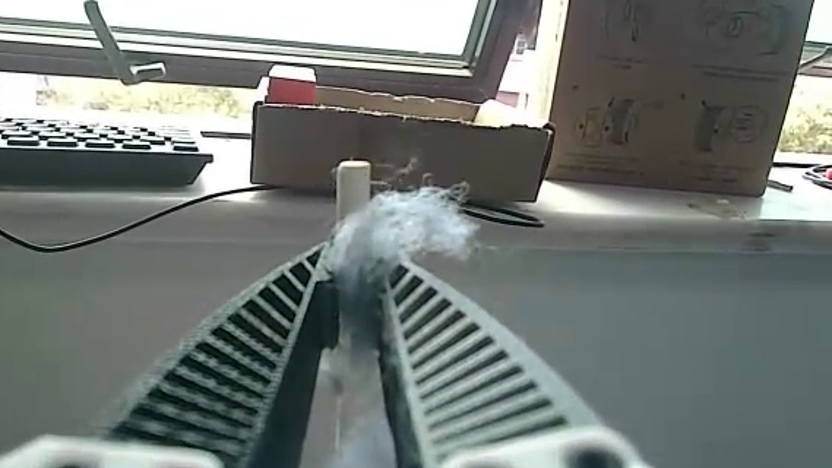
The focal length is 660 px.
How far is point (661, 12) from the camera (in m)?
0.46
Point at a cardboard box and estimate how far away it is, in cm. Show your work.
Position in the image: (671, 40)
Endpoints: (539, 52), (793, 79)
Apparent size = √((793 − 539)² + (79 − 52)²) = 255 px
True size ≈ 17.8 cm
Distance from the camera = focal length × true size ÷ apparent size = 660 × 17.8 ÷ 255 = 46.1 cm
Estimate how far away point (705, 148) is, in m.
0.48
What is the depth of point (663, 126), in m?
0.48
